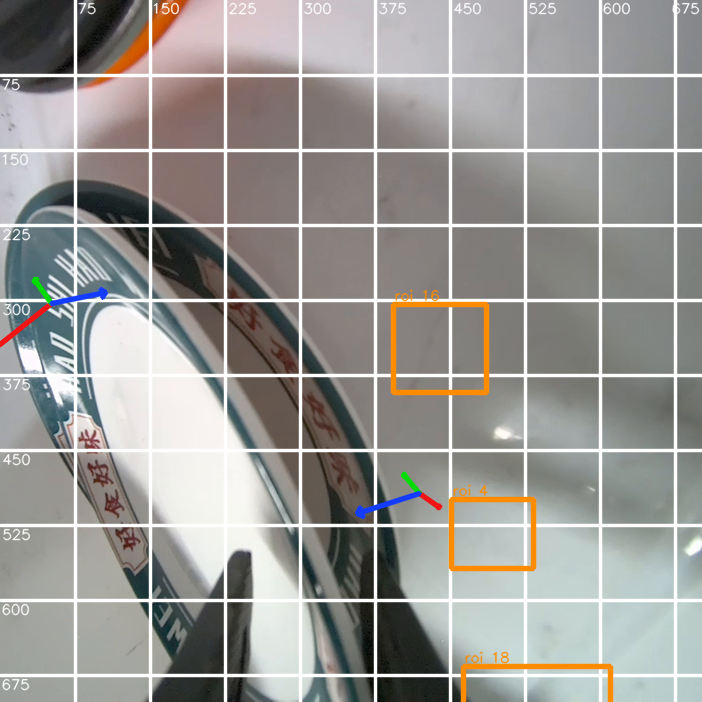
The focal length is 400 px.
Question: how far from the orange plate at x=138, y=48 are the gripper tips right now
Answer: 109 mm away.

